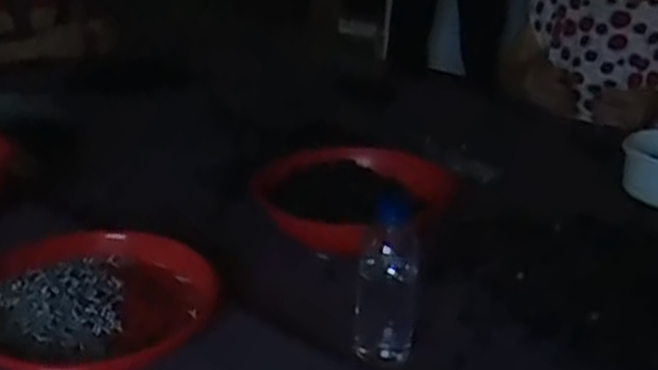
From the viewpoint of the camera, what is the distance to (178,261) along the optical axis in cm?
86.6

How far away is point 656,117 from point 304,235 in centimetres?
77.4

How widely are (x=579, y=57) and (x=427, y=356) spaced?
33.15 inches

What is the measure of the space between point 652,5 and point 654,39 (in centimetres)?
6.2

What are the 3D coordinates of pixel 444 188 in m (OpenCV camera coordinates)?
(0.154, 0.005, 1.036)

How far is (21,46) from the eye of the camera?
164.0 cm

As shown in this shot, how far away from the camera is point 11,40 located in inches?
66.29

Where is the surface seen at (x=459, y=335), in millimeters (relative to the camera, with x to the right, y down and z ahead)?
(138, 159, 818)

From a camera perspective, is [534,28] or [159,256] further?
[534,28]

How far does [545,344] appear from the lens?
828 millimetres

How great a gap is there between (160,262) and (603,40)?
0.893 metres

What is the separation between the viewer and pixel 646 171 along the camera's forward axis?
1098 millimetres

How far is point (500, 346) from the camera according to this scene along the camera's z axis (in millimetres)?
822

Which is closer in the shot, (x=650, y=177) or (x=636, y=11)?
(x=650, y=177)

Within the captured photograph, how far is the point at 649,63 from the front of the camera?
131.3 centimetres

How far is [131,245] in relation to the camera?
2.858 ft

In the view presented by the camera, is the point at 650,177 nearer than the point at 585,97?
Yes

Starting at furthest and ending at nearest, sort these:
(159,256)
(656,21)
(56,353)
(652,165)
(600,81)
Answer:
(600,81)
(656,21)
(652,165)
(159,256)
(56,353)

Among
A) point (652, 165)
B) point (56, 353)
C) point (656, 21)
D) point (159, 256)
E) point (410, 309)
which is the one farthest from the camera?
point (656, 21)

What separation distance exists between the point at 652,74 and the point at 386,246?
0.799 m

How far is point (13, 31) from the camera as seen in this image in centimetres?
175.2

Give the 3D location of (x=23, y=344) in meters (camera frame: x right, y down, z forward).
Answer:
(-0.285, 0.148, 0.713)

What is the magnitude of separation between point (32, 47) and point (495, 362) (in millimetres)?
1239
